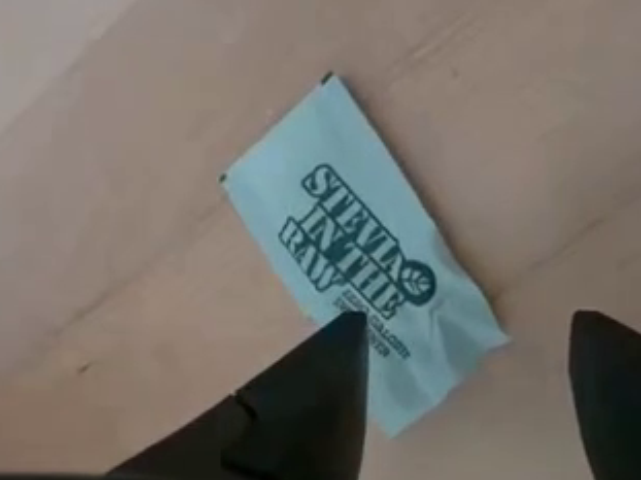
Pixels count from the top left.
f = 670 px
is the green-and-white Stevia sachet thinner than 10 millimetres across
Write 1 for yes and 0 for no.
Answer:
0
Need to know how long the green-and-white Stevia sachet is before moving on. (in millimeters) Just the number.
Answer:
62
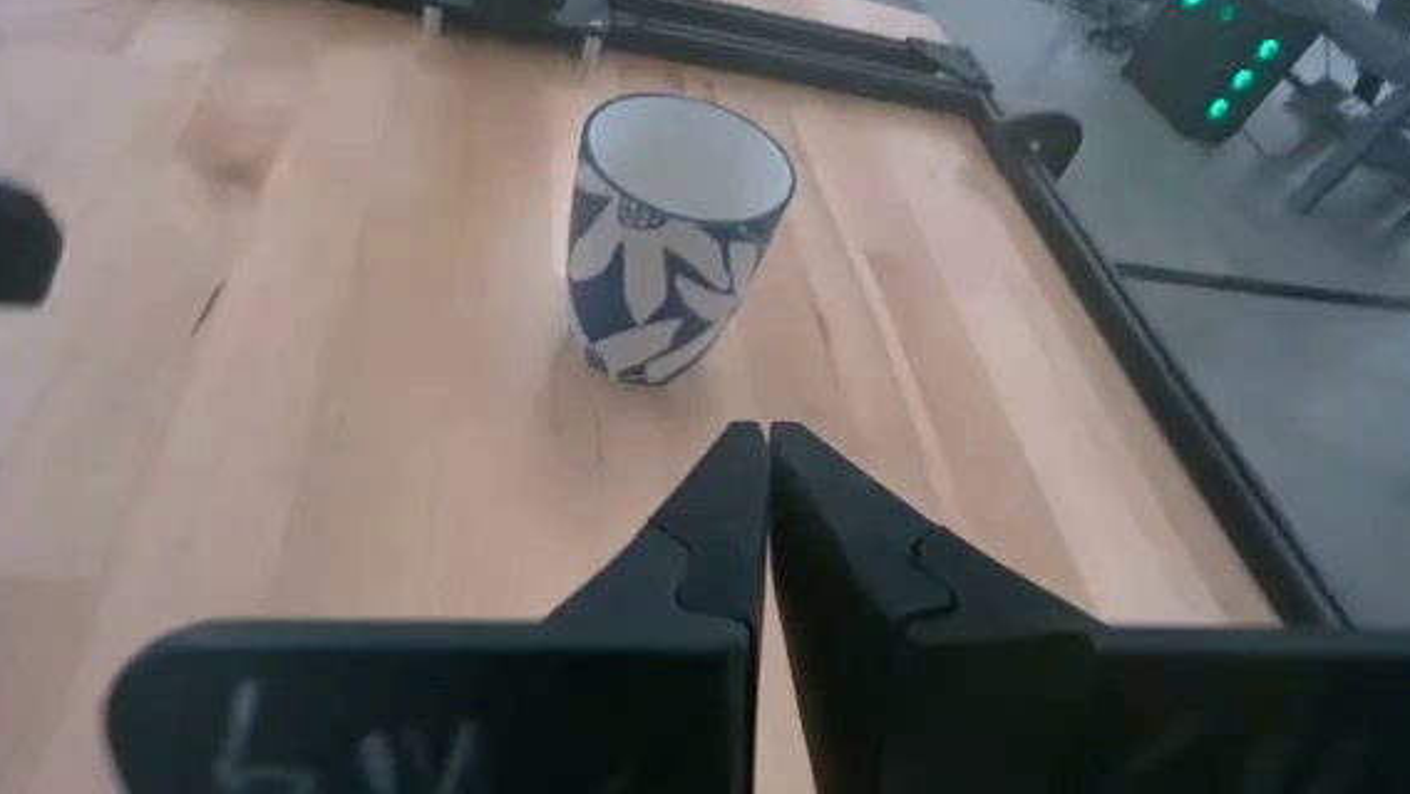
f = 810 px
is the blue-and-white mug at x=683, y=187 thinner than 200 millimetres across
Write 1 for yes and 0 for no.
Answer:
1
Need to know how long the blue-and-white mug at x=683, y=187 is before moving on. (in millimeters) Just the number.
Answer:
123
